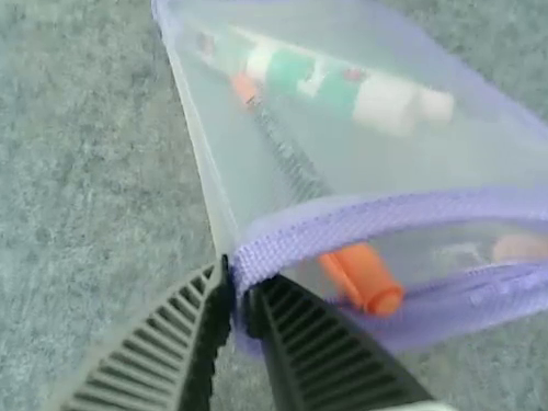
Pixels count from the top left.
> Has the spot at pixel column 338, row 12 got more than 100 mm of space between it and the camera? (yes/no)
yes
> Estimate the real-world distance between the spot at pixel column 228, row 309 and the spot at pixel column 42, row 179. Give it in mm.
approx. 172 mm
> Order the spot at pixel column 308, row 377 and the spot at pixel column 264, row 305 by distance to the camera: which is closest?
the spot at pixel column 308, row 377
> Find the distance between the spot at pixel column 6, row 292 and the spot at pixel column 384, row 226. Give it in mm.
approx. 205 mm
> How far off is the spot at pixel column 228, row 309 from whoever took this picture (mm)?
approx. 123 mm
> From this vantage point, how far off is the spot at pixel column 6, row 292 (mm)?
approx. 244 mm
> From where this photo was taken, how far away is the spot at pixel column 384, row 226 (mm)?
approx. 119 mm
